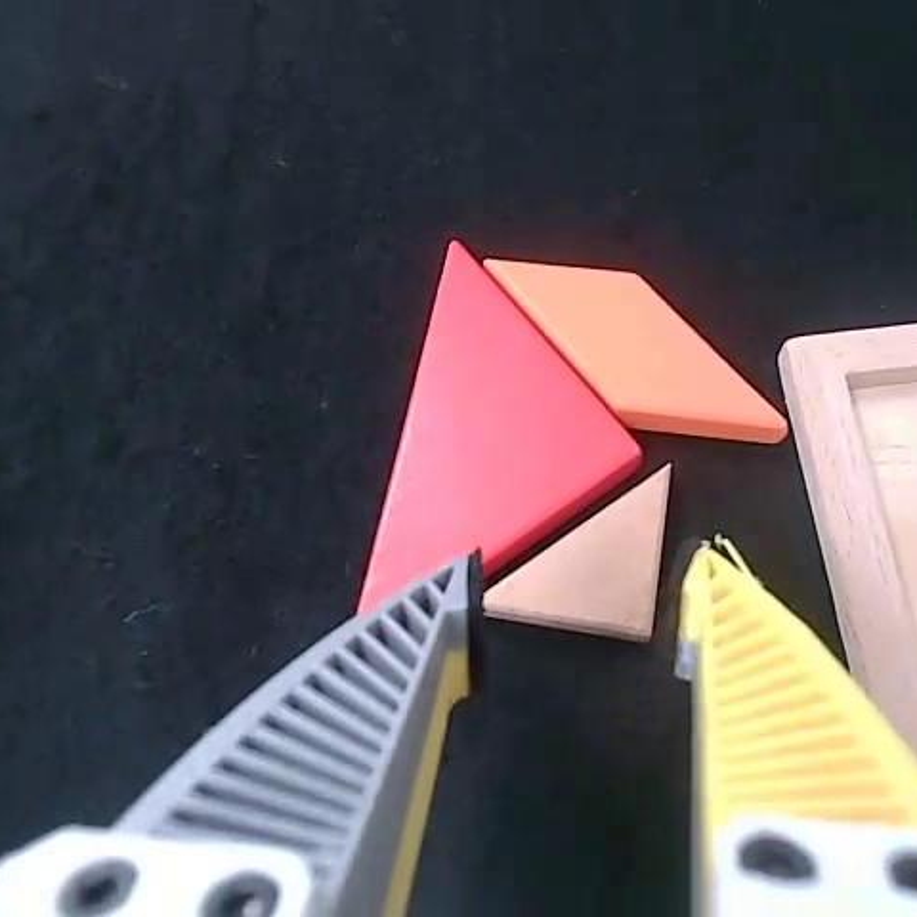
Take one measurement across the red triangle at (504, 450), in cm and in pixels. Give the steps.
Physical size ≈ 4.4 cm
Edges: (403, 425), (620, 479)
Apparent size = √((620 - 403)² + (479 - 425)²) = 224 px
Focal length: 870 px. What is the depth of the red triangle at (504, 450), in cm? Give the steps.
Depth = focal length × physical size / apparent size = 870 × 4.4 / 224 = 17.1 cm
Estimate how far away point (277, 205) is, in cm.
20.5
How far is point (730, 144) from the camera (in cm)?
20.9
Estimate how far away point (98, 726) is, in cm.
15.7
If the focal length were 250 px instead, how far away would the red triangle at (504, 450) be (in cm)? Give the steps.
Depth = focal length × physical size / apparent size = 250 × 4.4 / 224 = 4.9 cm
